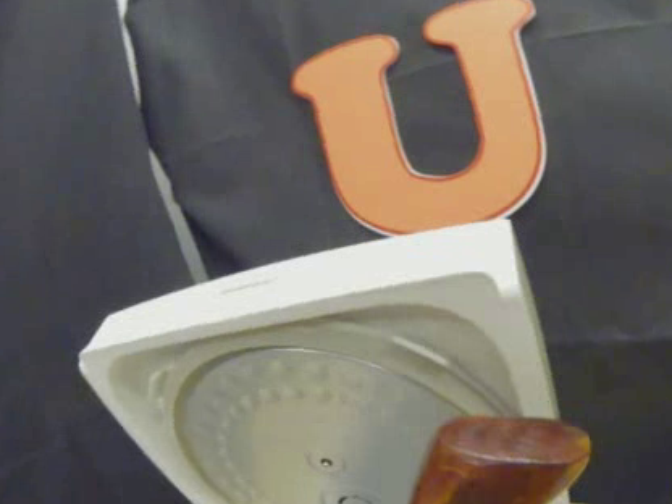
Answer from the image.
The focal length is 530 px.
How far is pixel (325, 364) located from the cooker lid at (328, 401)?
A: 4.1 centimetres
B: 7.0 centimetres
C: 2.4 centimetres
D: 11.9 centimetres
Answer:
C
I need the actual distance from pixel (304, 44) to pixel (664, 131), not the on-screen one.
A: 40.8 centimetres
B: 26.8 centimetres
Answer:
A
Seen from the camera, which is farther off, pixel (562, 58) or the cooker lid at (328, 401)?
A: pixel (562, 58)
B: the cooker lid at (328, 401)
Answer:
A
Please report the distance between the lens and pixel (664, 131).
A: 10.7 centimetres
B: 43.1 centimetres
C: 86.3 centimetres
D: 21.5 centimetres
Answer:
B
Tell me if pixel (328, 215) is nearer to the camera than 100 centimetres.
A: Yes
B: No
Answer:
A
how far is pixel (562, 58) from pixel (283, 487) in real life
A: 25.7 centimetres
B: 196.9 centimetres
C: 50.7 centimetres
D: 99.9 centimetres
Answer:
C
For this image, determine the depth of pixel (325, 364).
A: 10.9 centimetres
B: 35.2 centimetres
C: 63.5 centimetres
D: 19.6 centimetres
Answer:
D
